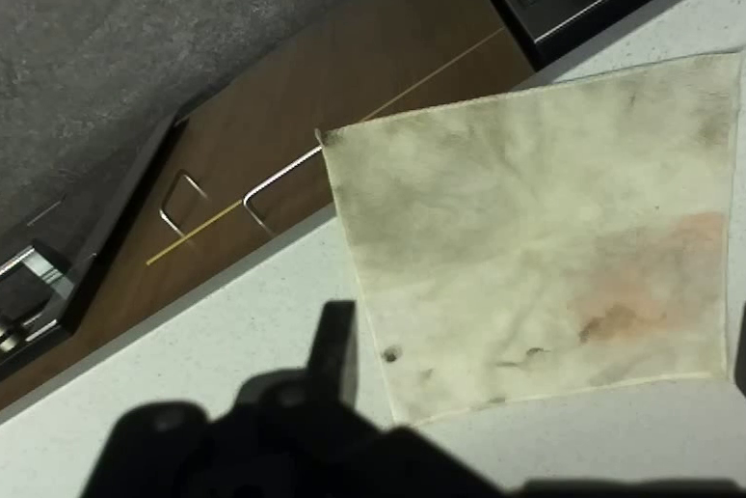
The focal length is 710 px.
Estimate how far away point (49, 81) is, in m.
1.382
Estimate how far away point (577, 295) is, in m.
0.576
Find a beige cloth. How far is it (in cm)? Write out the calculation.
Location: (535, 200)
Endpoints: (356, 272), (727, 213)
Size in the image = sqrt((727 - 356)**2 + (272 - 213)**2) = 376 px
Actual size ~ 28.8 cm
Distance from the camera = focal length * actual size / size in the image = 710 * 28.8 / 376 = 54.4 cm
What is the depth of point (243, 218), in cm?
67.1
